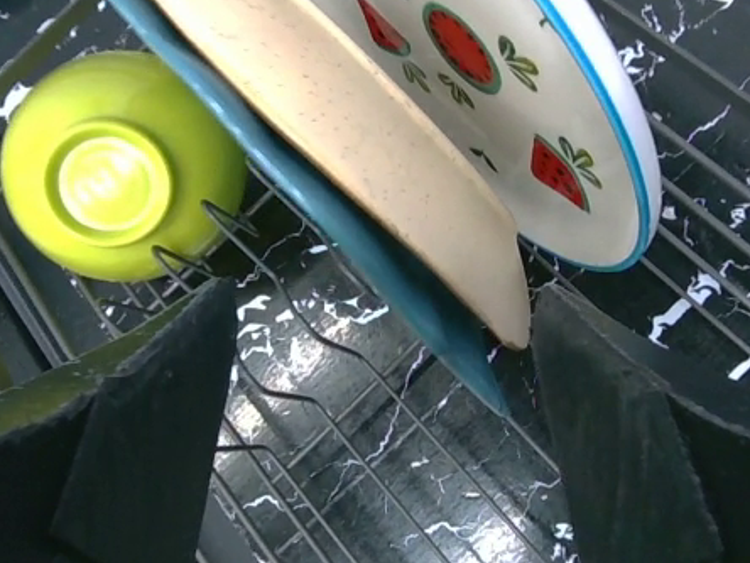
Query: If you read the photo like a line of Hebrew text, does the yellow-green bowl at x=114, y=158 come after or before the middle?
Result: after
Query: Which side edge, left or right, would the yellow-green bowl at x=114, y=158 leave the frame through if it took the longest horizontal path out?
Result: right
